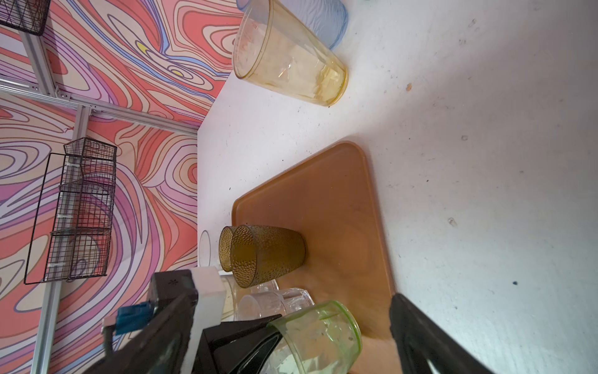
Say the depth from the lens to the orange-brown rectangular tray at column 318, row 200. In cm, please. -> 31.3
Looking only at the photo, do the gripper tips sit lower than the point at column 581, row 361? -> no
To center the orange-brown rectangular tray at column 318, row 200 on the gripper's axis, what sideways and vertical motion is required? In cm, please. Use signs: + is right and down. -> (5.0, 7.1)
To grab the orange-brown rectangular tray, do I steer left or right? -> right
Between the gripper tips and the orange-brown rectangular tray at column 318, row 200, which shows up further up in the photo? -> the orange-brown rectangular tray at column 318, row 200
